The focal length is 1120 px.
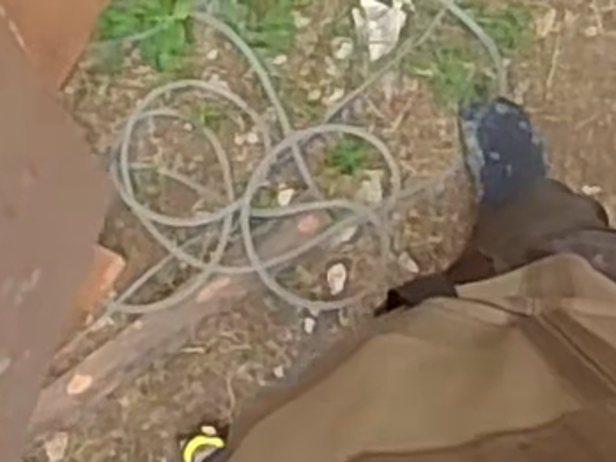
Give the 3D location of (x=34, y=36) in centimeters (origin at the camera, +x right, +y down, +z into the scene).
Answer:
(-30.9, -22.3, 134.7)

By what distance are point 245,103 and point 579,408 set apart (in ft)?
3.35

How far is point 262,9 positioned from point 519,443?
1.06m

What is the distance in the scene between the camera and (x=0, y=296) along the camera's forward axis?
0.98 meters

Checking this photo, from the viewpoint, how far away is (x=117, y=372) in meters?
1.40

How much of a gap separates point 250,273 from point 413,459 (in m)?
0.99

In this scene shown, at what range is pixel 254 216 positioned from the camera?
135.7cm

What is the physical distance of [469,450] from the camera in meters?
0.38

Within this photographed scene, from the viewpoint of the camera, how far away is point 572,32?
4.377 ft

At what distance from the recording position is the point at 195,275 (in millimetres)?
1384

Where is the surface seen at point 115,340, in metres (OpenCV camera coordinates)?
(-0.226, 0.131, 1.399)

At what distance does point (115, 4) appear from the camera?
1.38 meters

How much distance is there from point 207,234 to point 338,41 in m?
0.28

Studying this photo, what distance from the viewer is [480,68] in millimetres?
1336

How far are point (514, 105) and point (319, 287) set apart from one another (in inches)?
12.73

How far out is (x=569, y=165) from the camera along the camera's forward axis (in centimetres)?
134.4

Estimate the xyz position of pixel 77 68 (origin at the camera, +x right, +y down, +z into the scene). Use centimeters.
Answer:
(-27.0, -19.4, 138.9)
